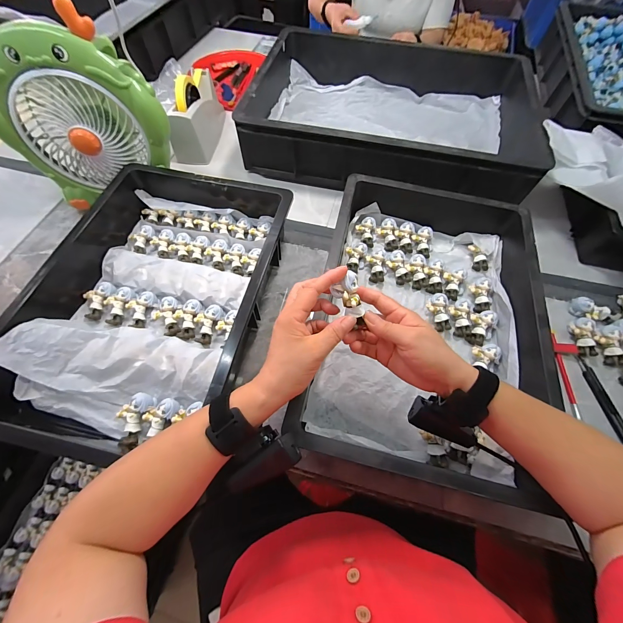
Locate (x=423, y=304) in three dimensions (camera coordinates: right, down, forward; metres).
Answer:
(0.194, -0.012, 0.487)

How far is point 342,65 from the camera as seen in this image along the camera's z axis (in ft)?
2.306

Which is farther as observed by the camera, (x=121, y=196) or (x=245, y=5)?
(x=245, y=5)

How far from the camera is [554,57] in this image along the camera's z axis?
742 millimetres

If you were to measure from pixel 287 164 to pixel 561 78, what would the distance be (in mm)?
722

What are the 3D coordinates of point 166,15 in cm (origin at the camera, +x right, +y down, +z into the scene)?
(-38.6, -78.9, 74.9)

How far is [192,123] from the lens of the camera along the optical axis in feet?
1.874

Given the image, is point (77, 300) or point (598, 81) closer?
point (77, 300)

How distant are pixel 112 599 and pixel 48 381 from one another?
292 mm

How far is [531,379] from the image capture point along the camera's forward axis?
15.37 inches

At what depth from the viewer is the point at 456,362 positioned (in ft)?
0.924

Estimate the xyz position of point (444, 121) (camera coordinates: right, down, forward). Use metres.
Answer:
(0.345, -0.490, 0.726)

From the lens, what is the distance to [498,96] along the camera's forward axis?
0.698 m

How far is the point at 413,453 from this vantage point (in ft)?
1.213

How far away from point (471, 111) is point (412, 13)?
51.3 centimetres

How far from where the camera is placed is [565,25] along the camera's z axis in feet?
2.367

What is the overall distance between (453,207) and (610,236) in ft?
0.814

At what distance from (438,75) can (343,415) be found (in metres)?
0.827

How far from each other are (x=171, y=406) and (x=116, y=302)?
0.655 ft

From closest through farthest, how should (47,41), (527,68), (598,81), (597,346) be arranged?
(47,41) → (597,346) → (527,68) → (598,81)

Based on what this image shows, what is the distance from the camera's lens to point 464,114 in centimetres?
72.5

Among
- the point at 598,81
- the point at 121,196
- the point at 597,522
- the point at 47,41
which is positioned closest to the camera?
the point at 597,522

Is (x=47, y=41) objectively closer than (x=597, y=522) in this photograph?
No
